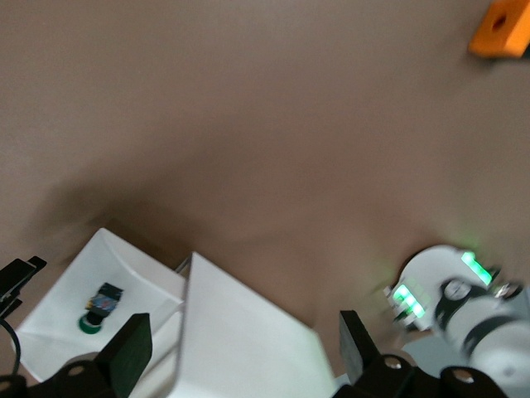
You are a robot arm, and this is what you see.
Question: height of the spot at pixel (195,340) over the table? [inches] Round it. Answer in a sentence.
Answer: Its height is 9 in.

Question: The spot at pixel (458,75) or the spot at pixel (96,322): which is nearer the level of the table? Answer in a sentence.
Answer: It's the spot at pixel (458,75).

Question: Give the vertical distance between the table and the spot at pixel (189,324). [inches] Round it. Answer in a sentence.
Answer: It's 8 in up.

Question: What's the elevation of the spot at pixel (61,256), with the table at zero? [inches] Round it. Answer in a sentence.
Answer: Its height is 0 in.

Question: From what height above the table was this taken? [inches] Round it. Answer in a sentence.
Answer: The camera is at 21 in.

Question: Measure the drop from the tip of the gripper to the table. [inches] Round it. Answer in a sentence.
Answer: The drop is 16 in.

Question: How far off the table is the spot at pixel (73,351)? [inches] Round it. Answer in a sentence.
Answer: Its height is 4 in.

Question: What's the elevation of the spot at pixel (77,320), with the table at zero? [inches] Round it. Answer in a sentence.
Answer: It's 3 in up.

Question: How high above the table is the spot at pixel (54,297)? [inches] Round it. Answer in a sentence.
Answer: Its height is 4 in.

